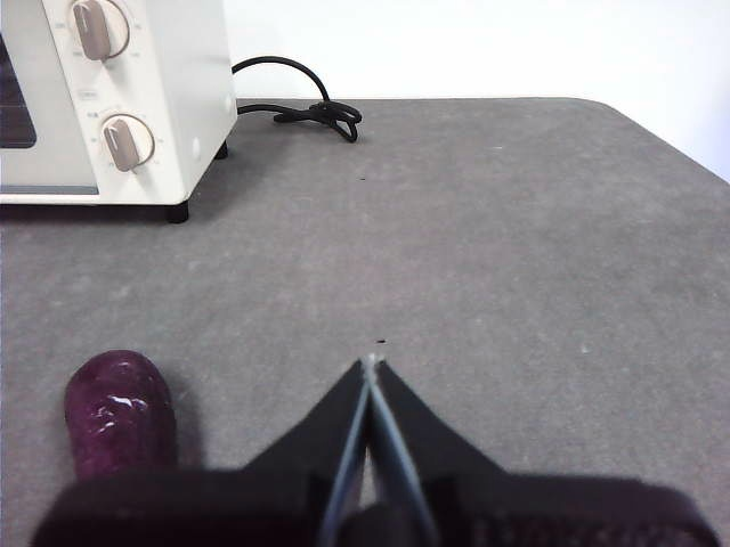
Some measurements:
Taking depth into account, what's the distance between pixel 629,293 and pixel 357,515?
Approximately 33.3 centimeters
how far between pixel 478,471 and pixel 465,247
Approximately 34.3 centimeters
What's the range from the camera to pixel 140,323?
Approximately 32.4 centimeters
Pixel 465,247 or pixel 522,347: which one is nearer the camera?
Pixel 522,347
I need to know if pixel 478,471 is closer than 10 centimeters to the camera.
Yes
